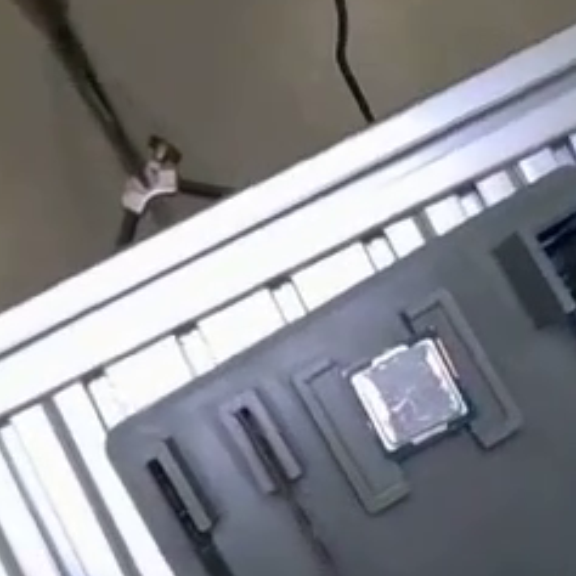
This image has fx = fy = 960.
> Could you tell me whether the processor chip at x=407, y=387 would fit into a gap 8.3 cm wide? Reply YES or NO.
YES
